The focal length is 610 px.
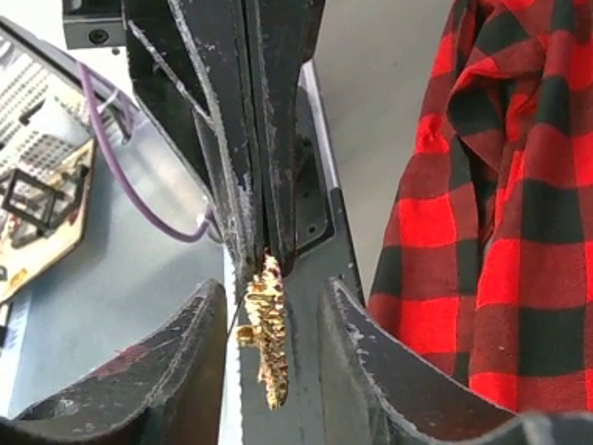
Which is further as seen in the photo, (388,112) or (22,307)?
(22,307)

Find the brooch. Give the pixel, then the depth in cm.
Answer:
(265,333), 13.7 cm

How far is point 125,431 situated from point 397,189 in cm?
42.6

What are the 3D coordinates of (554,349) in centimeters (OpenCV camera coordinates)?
(14.0, 6.9, 33.4)

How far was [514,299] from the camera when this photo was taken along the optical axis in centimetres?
35.2

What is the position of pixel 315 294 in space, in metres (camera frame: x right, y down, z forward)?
(0.014, 0.055, 0.470)

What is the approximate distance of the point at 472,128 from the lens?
0.42m

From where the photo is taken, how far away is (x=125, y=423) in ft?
0.22

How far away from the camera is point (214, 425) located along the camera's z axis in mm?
113

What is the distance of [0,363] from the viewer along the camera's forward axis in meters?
0.76

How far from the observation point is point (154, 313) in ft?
1.96

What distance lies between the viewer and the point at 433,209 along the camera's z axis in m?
0.43

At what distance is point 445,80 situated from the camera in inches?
18.69

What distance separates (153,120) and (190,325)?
3.51 inches

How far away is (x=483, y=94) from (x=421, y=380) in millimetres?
382

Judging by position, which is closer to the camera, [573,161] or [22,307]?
[573,161]

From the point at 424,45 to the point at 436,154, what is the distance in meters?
0.14

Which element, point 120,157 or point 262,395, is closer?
point 262,395
